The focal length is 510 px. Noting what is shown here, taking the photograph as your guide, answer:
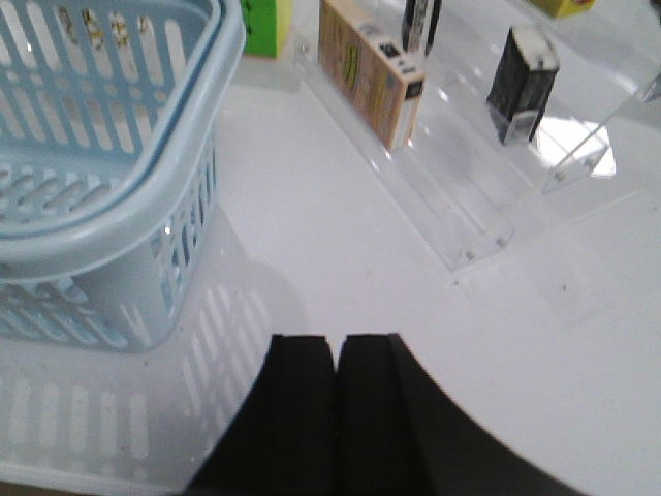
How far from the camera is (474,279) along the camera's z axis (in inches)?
16.43

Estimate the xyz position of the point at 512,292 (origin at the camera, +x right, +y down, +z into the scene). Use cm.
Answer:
(15.0, 4.6, 41.3)

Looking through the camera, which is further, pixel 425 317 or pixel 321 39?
pixel 321 39

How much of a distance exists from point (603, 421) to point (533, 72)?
245mm

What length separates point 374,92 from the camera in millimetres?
474

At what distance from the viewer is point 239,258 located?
0.413 metres

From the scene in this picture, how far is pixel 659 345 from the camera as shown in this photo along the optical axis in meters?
0.395

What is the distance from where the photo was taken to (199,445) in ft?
1.088

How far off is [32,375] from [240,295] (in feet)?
0.489

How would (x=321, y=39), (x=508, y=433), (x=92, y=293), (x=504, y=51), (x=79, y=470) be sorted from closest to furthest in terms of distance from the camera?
(x=92, y=293) → (x=79, y=470) → (x=508, y=433) → (x=504, y=51) → (x=321, y=39)

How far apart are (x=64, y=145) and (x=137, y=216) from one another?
287 millimetres

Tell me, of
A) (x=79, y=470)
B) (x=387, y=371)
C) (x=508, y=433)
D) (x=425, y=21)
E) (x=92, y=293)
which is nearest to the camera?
(x=387, y=371)

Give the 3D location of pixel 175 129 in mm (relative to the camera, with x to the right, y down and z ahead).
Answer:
(-70, -49, 234)

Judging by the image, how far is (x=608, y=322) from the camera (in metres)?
0.403

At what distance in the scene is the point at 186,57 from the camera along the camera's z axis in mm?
355

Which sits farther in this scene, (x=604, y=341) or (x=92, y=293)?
(x=604, y=341)

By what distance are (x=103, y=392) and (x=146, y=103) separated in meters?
0.213

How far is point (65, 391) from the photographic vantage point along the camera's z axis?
345mm

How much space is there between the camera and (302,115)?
20.42 inches

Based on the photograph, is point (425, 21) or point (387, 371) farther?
point (425, 21)

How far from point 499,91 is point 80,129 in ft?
1.111

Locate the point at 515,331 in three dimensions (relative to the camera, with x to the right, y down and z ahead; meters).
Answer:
(0.145, 0.073, 0.393)

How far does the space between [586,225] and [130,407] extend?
401 mm
